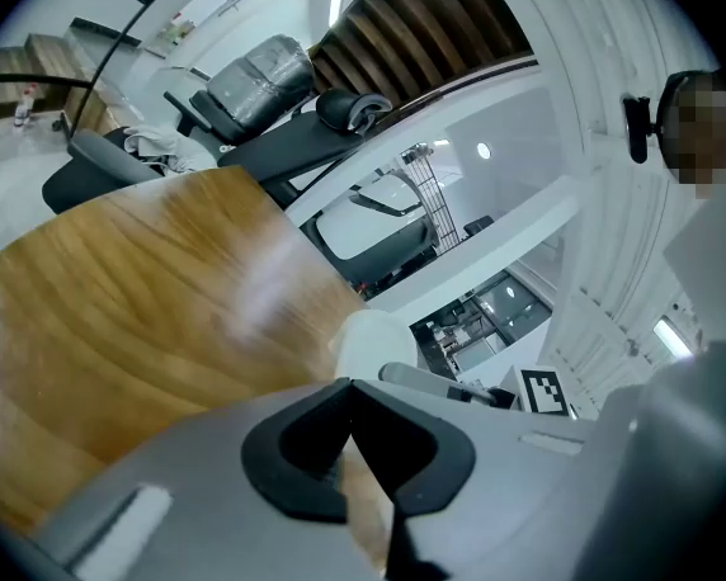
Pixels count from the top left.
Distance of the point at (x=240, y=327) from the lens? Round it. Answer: ~17 centimeters.
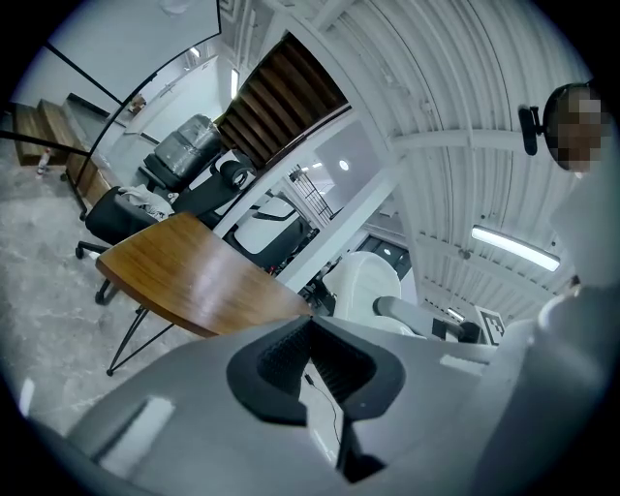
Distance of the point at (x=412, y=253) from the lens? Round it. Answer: ~290 centimeters.
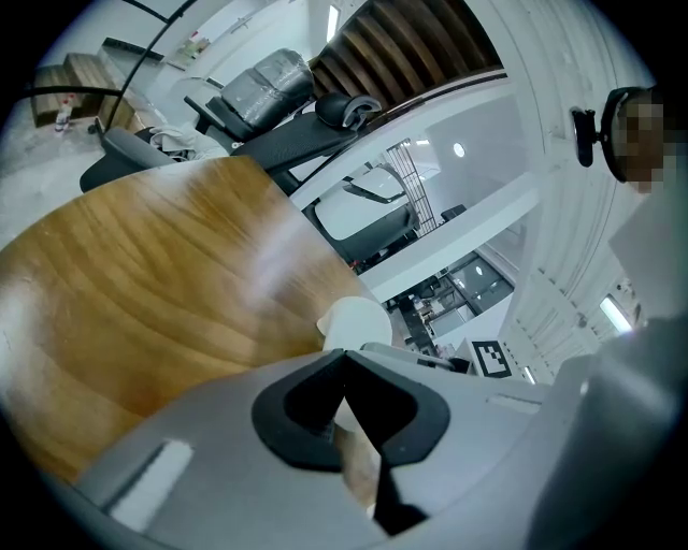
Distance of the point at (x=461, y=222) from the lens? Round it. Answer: ~112 centimeters.
